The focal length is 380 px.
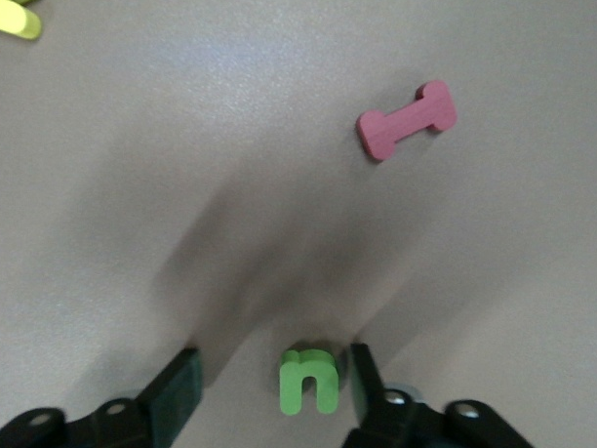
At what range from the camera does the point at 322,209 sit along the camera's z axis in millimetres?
139

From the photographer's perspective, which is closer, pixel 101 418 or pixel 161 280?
pixel 101 418

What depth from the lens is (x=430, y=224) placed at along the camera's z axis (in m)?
0.14

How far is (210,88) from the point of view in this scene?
12.7 cm

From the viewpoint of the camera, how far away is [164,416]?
12.1cm

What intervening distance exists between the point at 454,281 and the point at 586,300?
2.32 inches

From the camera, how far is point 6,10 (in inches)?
4.40

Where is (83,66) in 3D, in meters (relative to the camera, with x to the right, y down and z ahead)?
(-0.071, -0.052, 0.123)

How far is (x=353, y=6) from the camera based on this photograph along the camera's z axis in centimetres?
12.5

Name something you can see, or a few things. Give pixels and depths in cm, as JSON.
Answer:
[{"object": "pink I-shaped letter", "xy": [406, 121], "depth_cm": 12.7}]

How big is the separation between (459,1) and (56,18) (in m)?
0.13

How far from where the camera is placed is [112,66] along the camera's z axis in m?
0.12

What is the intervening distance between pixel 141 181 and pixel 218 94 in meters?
0.04

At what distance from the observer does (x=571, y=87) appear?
13.6 centimetres

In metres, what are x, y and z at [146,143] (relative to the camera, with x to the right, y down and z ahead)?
(-0.052, -0.028, 0.129)

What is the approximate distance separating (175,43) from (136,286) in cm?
8.7
